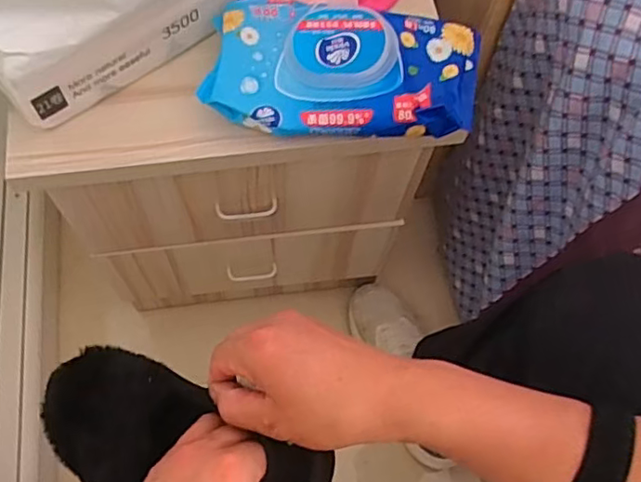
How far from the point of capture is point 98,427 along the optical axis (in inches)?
15.09

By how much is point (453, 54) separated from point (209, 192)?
10.75 inches

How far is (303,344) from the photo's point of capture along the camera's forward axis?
34.8cm

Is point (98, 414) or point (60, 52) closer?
point (98, 414)

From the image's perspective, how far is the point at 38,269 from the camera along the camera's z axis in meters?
0.890

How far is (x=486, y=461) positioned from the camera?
0.318 m

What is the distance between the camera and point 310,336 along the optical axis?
0.357m

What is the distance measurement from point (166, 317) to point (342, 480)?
24.21 inches

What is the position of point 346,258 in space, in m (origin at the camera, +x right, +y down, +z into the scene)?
(0.035, 0.025, 0.826)

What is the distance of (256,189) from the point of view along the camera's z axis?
2.095 ft

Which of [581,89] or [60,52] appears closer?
[60,52]

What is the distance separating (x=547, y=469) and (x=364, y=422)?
3.77 inches

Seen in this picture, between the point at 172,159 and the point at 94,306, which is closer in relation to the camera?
the point at 172,159

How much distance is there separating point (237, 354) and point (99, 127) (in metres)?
0.321

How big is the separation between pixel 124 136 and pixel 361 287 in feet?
1.611

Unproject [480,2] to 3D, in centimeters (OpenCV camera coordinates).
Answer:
(18.4, -27.5, 73.0)

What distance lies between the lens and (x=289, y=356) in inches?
13.35

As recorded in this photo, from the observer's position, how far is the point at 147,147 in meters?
0.574

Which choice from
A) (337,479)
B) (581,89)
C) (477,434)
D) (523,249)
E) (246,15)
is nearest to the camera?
(477,434)

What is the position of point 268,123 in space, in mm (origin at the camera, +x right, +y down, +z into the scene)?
(-47, -105, 537)

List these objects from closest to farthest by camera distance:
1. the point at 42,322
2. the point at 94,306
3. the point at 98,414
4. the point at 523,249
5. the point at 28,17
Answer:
1. the point at 98,414
2. the point at 28,17
3. the point at 523,249
4. the point at 42,322
5. the point at 94,306

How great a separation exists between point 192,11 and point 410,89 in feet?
0.721

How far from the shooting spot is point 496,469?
1.045 ft
